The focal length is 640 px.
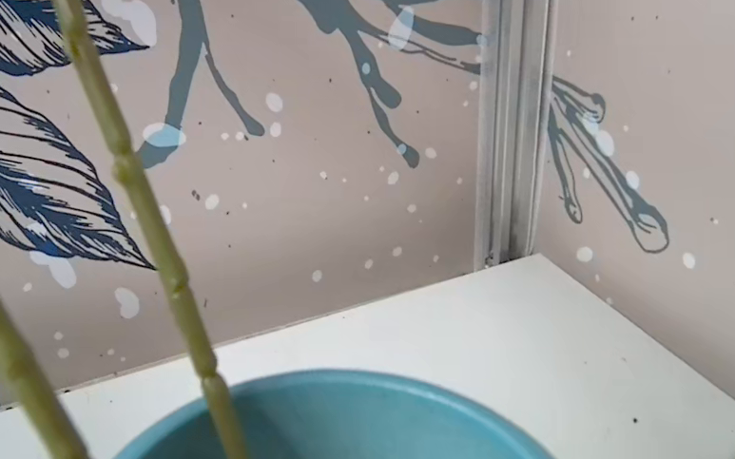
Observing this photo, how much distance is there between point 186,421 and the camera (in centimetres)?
9.9

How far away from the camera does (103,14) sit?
1.402ft

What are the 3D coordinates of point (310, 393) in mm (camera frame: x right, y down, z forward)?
(-10, 25, 105)

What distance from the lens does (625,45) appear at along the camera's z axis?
1.518ft

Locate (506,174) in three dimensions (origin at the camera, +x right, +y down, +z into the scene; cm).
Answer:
(12.1, -4.5, 57.6)

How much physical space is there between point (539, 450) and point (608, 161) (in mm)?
443

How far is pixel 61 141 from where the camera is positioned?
44.6 cm

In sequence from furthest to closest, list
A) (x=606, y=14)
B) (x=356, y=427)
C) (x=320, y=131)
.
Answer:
(x=320, y=131) > (x=606, y=14) > (x=356, y=427)

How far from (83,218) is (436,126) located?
29.8cm

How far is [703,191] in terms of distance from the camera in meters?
0.429

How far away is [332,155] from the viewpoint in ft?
1.748

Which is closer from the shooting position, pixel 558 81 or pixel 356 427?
pixel 356 427

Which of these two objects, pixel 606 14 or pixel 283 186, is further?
pixel 283 186

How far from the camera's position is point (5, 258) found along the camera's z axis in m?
0.459

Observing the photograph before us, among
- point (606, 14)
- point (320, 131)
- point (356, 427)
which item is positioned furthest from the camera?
point (320, 131)

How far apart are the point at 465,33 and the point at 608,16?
0.371ft

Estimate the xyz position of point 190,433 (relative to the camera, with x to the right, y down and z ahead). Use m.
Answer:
(-0.028, 0.030, 0.099)

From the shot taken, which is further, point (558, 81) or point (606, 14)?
point (558, 81)

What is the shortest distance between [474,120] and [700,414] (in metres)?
0.284

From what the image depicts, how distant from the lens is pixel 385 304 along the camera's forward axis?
513 mm

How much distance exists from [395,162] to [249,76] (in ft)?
0.482

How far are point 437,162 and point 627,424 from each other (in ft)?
0.865

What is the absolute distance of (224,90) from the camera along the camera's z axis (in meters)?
0.479
